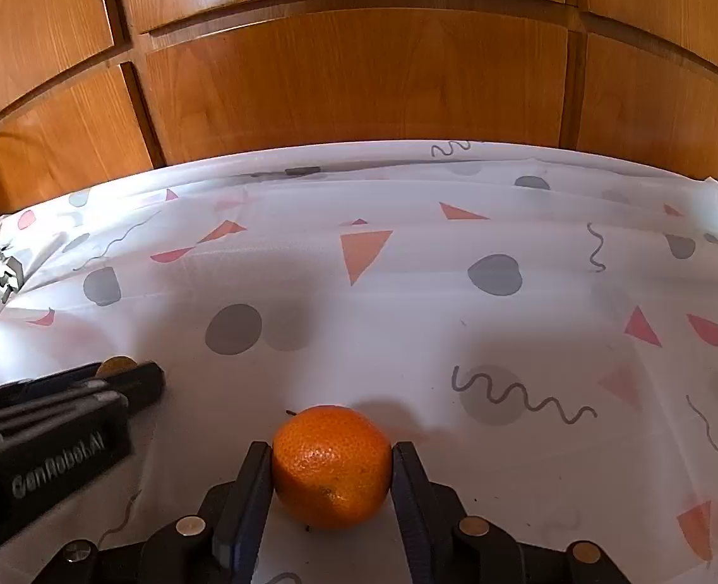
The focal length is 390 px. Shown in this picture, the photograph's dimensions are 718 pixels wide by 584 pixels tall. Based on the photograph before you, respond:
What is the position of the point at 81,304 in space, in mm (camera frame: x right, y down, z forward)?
(-179, 2, 205)

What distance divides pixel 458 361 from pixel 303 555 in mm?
103

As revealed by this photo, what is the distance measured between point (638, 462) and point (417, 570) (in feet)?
0.374

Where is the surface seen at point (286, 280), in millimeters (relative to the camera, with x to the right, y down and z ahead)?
(-38, -6, 202)

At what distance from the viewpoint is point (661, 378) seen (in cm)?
14.7

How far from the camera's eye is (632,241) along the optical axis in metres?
0.189

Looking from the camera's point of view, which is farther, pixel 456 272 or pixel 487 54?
pixel 487 54

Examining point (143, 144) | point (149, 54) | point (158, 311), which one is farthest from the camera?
point (143, 144)

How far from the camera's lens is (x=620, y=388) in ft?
0.481

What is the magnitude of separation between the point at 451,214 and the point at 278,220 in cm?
11.8

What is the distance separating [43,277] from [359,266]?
27.1 cm

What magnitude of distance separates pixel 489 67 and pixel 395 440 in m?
0.298

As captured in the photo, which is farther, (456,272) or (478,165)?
(478,165)

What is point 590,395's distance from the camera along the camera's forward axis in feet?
0.479

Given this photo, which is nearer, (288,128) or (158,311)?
(158,311)

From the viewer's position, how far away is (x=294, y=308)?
0.195m

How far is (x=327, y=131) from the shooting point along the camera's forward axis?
31.8 cm

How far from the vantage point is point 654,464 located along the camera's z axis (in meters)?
0.116

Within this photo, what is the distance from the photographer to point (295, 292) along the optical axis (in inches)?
7.92

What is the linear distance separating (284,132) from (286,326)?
0.681 feet

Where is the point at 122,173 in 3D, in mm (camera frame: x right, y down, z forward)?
(-236, -130, 333)

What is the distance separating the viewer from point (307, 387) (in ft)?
0.528

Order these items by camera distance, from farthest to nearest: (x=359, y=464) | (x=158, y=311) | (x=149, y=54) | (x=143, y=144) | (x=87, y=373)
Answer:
(x=143, y=144) → (x=149, y=54) → (x=158, y=311) → (x=87, y=373) → (x=359, y=464)
